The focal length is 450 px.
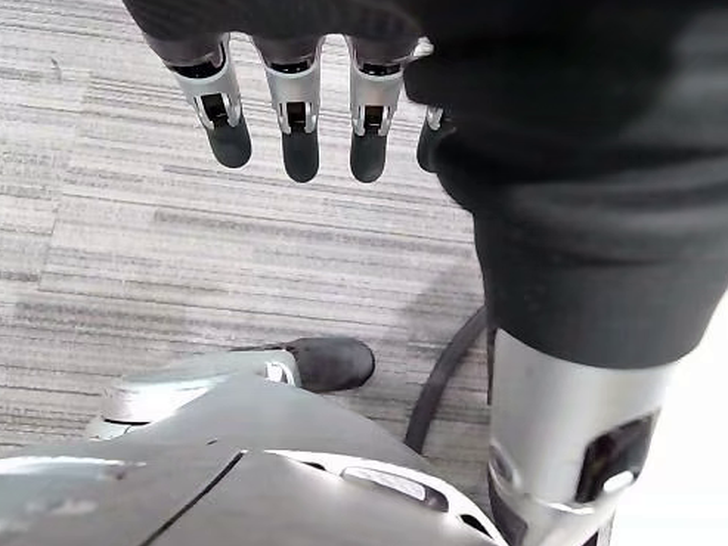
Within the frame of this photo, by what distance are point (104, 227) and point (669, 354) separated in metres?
0.607

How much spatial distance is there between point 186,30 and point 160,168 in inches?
20.83

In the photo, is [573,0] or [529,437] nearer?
[573,0]

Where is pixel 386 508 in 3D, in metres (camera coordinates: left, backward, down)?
(-0.005, -0.108, 0.057)

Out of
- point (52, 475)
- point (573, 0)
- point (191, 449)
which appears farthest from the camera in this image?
point (191, 449)

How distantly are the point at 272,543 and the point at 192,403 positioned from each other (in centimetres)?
16.0

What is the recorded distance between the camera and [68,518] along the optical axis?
0.084 m

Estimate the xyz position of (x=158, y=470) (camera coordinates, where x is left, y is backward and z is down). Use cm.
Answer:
(5.3, -11.3, 5.1)

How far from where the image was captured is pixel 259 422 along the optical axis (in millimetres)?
172

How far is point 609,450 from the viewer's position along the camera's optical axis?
7.5 centimetres

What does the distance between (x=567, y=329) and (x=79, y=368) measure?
576mm

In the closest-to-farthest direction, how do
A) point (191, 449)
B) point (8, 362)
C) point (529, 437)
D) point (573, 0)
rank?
point (573, 0)
point (529, 437)
point (191, 449)
point (8, 362)

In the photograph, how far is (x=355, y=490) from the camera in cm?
11.4

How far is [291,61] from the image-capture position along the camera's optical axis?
145mm

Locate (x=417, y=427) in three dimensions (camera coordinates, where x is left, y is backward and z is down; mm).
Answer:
(-63, -529, 183)

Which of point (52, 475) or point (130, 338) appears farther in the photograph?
point (130, 338)

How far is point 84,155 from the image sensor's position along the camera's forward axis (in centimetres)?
56.4

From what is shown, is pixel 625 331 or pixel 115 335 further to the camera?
pixel 115 335

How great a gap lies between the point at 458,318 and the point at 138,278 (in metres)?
0.398

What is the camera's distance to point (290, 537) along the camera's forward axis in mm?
86

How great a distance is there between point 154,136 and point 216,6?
1.852ft

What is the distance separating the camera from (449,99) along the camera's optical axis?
2.46 inches

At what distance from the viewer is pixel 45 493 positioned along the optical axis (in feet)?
0.303
